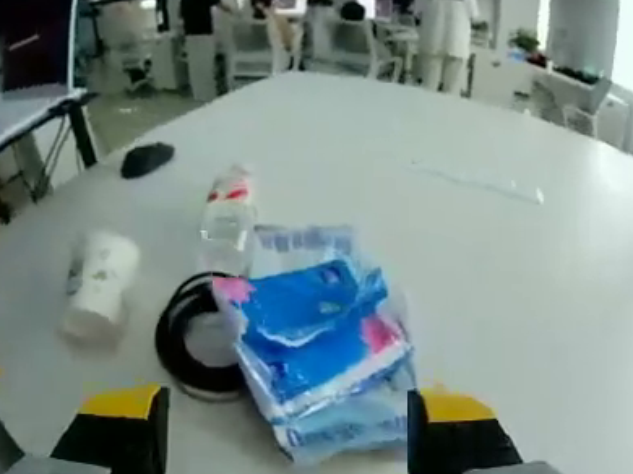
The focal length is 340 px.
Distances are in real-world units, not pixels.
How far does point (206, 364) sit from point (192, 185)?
0.956 ft

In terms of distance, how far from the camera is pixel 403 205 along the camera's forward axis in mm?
437

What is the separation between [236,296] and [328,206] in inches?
9.30

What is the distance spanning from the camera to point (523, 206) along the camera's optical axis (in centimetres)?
45.2

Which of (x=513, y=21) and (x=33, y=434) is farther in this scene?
(x=513, y=21)

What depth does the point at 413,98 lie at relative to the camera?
34.34 inches

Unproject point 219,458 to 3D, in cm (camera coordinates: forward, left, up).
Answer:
(19.0, 6.1, -15.1)

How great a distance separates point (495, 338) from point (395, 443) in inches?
5.91

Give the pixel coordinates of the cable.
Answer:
(200, 333)

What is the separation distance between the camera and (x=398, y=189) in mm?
470

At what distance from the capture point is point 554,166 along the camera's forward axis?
58.5 cm

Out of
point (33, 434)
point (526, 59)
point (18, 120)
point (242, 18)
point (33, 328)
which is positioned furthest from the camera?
point (526, 59)

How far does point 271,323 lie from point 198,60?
3608mm

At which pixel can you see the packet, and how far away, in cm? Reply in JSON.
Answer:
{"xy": [322, 343], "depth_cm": 22.2}

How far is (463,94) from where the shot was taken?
8.973 feet

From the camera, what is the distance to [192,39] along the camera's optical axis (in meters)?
2.915

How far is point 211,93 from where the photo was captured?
10.649 ft

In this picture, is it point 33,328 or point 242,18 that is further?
point 242,18

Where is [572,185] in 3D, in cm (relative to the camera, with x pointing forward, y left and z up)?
(52.5, -50.0, 9.3)
